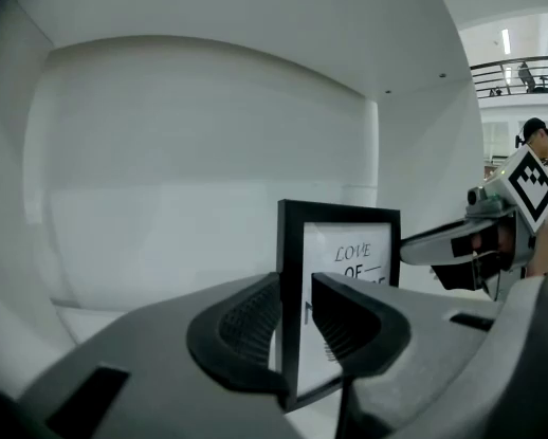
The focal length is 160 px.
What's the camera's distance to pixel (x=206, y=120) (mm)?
205mm
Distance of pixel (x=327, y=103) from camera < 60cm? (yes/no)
yes
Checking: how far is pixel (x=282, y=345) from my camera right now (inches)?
4.4in
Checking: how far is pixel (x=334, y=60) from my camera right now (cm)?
18.6cm
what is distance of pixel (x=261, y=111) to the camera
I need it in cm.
23.0cm
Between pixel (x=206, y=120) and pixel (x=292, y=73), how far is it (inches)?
7.2in
